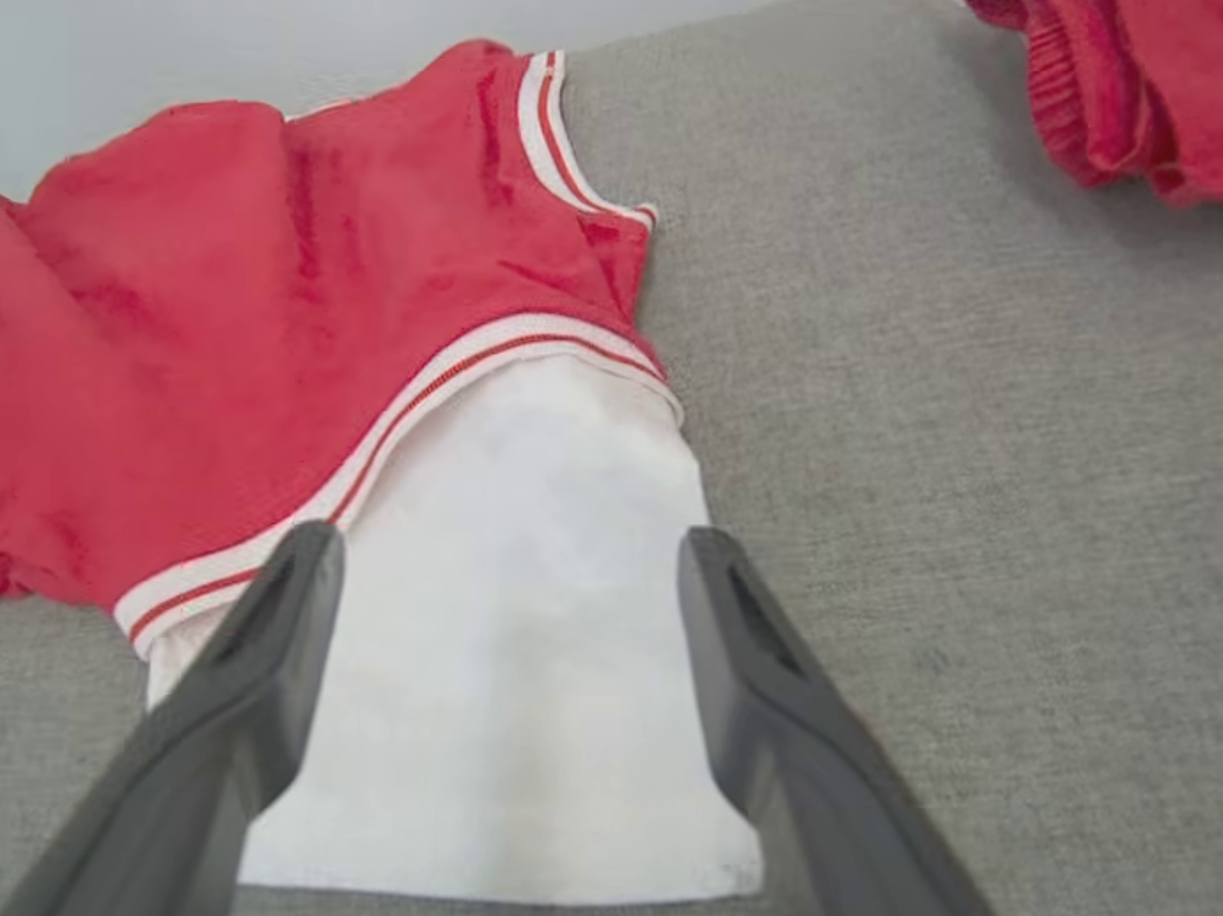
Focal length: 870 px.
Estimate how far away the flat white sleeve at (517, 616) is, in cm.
17.1
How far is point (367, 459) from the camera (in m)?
0.192
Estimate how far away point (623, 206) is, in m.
0.276
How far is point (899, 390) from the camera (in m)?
0.201
